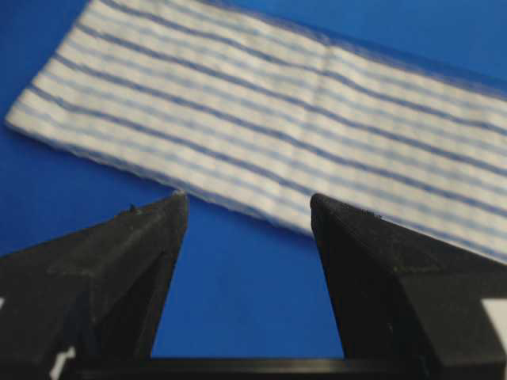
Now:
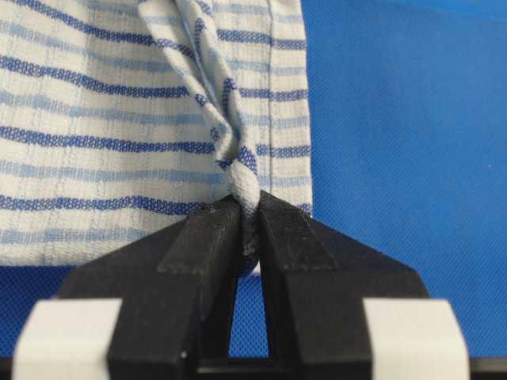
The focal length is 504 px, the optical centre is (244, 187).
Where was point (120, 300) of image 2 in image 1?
on the gripper
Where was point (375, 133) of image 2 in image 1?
out of view
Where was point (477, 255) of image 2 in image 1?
out of view
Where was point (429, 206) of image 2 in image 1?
out of view
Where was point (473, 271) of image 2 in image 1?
out of view
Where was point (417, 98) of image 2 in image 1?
out of view
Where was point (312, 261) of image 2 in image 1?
on the gripper
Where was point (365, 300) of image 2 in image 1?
on the gripper
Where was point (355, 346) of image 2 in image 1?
on the gripper
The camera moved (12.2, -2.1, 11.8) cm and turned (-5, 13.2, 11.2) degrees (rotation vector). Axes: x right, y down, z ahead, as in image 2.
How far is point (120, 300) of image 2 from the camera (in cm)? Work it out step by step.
In image 1: it moves with the camera, so can't triangulate
Estimated depth ~ 7.9 cm
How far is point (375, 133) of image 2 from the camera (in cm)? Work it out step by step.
In image 1: out of view, so can't triangulate
Estimated depth ~ 23.5 cm
